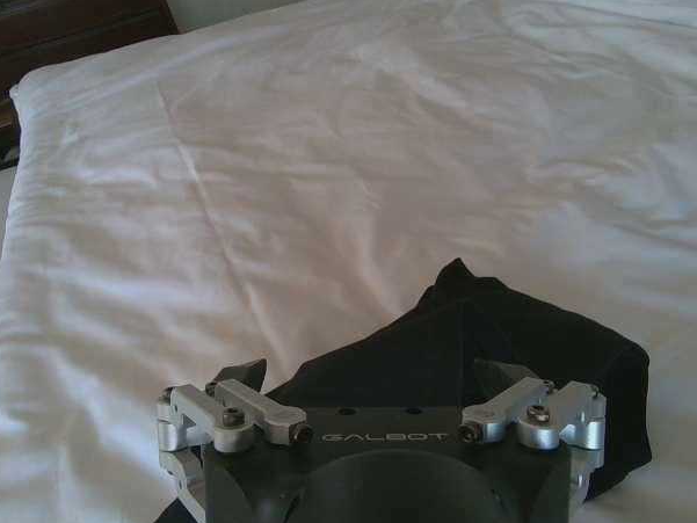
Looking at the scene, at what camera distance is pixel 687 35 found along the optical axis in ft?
2.375

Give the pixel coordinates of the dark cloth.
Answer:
[467,363]

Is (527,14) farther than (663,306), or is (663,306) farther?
(527,14)

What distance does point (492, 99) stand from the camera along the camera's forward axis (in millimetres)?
695

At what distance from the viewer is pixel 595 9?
0.866m

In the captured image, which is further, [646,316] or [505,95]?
[505,95]

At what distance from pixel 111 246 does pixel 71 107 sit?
632 millimetres

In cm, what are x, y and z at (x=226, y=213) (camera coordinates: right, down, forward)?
(-14.7, -5.8, 55.1)

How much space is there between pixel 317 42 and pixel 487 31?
1.211ft

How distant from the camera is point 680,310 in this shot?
0.374m

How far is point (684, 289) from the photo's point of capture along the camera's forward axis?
15.28 inches

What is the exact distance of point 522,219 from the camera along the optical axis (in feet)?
1.573

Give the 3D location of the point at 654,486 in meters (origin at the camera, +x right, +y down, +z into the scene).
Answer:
(0.191, 0.140, 0.283)

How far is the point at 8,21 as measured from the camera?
2279 millimetres

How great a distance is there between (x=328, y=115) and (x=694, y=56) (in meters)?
0.549

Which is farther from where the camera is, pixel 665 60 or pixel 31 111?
pixel 31 111

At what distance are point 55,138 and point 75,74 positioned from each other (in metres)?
0.376

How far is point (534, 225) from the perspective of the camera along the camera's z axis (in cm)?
46.9
